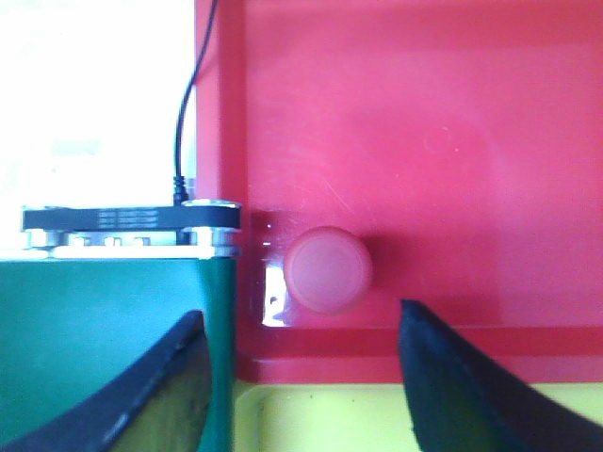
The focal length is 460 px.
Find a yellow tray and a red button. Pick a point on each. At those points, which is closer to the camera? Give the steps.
Yellow tray: at (320, 418), depth ~ 26.3 cm
Red button: at (327, 269), depth ~ 19.4 cm
Comparison: 19.4 < 26.3
Closer: red button
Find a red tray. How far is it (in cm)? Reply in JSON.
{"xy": [452, 142], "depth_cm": 27.3}
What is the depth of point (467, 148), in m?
0.27
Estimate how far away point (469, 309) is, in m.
0.26
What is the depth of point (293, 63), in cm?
28.3
